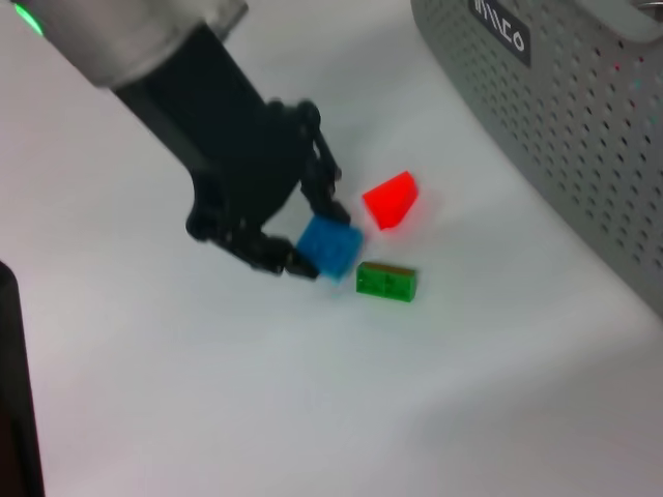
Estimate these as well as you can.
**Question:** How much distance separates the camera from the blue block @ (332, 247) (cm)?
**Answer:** 34.9 centimeters

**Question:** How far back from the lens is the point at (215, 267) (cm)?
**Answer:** 38.8 centimeters

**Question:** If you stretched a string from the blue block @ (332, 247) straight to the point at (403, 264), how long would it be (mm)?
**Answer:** 42 millimeters

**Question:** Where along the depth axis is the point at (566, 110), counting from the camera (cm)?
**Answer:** 27.4 centimeters

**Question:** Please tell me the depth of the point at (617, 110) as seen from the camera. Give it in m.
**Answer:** 0.238 meters

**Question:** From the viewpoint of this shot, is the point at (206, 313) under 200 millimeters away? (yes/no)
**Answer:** No

